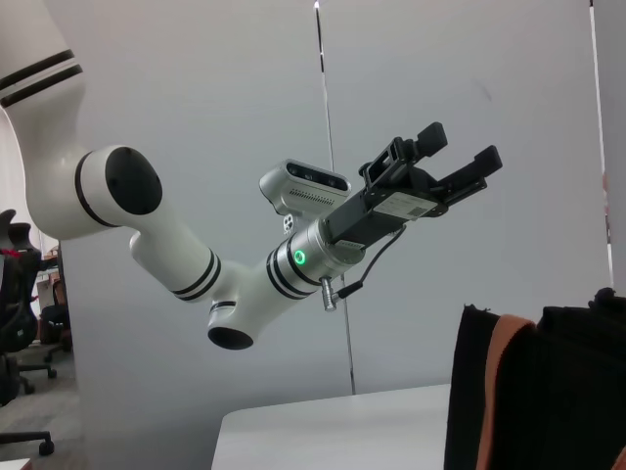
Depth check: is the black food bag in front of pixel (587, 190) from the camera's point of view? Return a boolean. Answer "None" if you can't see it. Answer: True
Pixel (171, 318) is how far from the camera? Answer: Approximately 86.4 cm.
